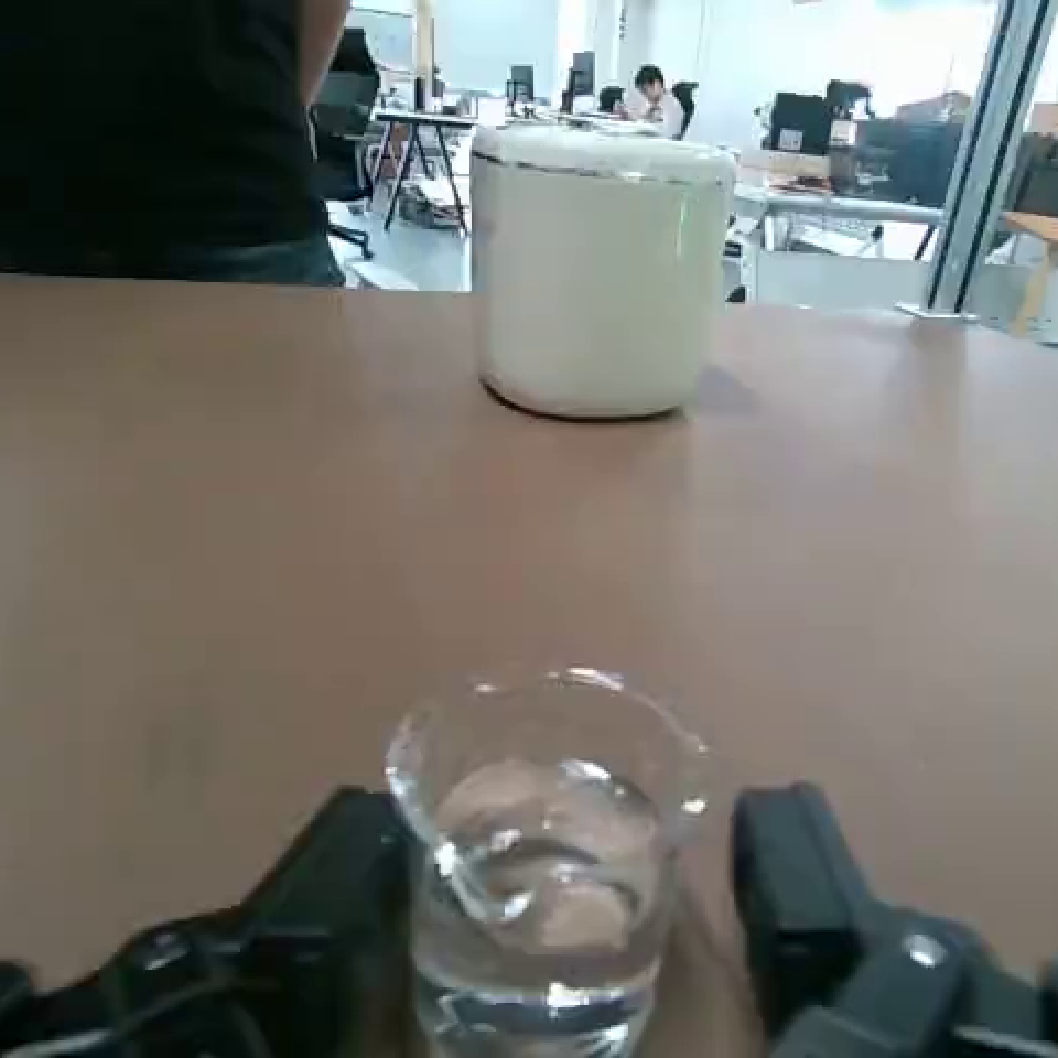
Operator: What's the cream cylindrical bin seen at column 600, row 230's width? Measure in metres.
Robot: Best guess: 0.129 metres.
